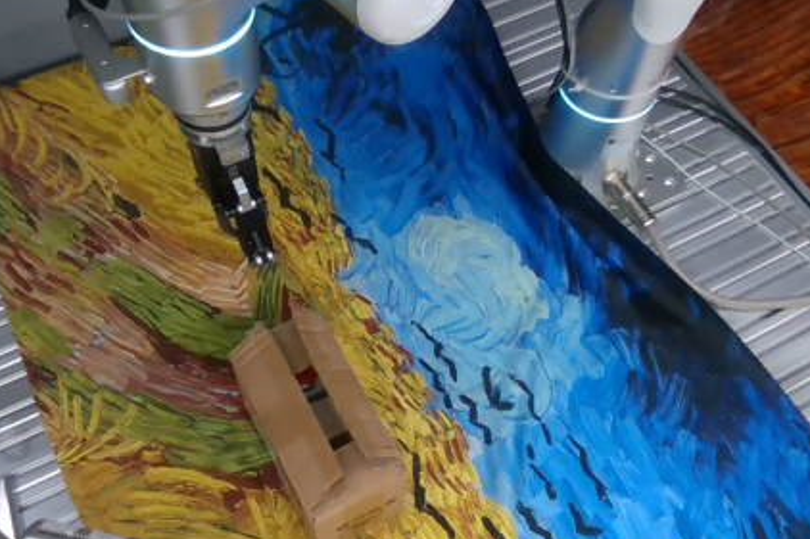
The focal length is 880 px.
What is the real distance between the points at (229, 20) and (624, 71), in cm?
52.0
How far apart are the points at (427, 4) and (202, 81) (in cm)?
19.1
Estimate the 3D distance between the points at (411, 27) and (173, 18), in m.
0.174
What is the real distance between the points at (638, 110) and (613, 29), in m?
0.134
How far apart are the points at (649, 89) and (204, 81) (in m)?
0.573
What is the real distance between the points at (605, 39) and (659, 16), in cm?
7.2
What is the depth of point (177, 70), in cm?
70.2
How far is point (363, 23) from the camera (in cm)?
63.9
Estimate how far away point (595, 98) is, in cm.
105.3
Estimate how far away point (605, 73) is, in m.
1.016
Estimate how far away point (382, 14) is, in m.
0.623
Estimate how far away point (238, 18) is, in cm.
67.8
